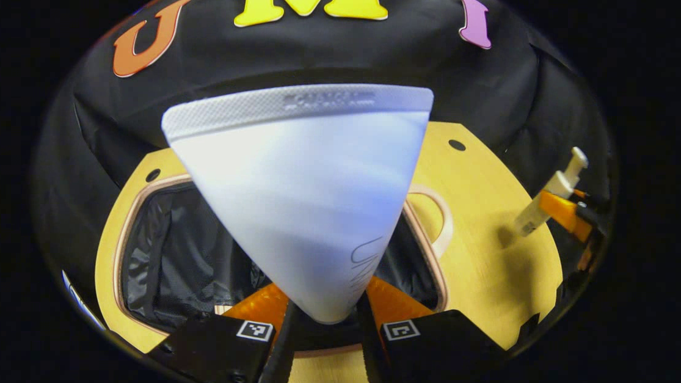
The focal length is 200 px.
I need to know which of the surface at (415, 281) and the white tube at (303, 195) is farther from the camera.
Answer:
the surface at (415, 281)
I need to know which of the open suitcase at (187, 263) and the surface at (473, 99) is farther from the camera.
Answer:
the surface at (473, 99)
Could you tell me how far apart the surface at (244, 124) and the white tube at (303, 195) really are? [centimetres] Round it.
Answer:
approx. 2 centimetres
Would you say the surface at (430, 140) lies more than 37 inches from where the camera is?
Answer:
no
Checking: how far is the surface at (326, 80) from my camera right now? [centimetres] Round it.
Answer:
approx. 39 centimetres
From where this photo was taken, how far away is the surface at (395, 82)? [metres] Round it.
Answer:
approx. 0.41 metres
